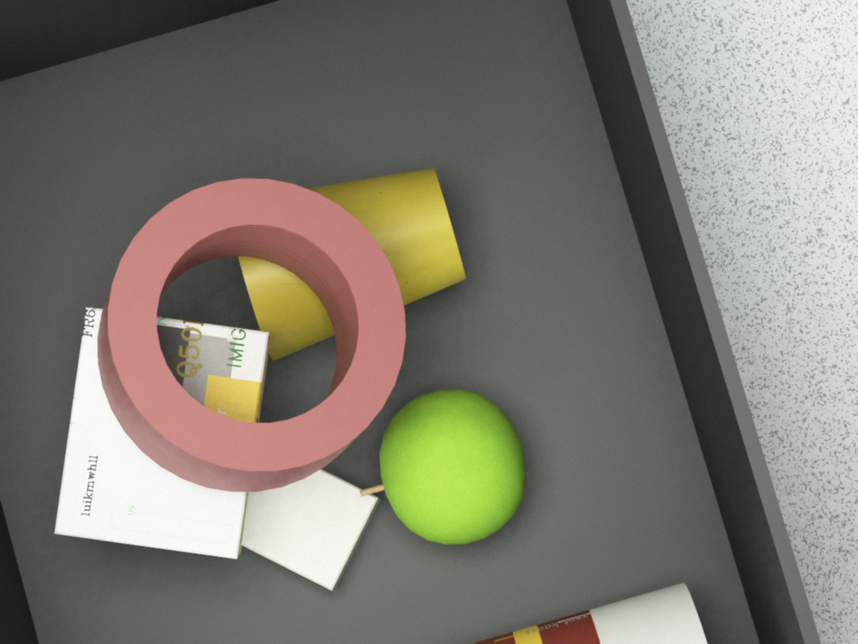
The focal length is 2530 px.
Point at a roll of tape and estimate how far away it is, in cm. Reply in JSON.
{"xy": [293, 245], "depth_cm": 96.9}
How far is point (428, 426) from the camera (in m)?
1.01
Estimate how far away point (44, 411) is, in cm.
107.0
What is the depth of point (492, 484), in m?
1.00
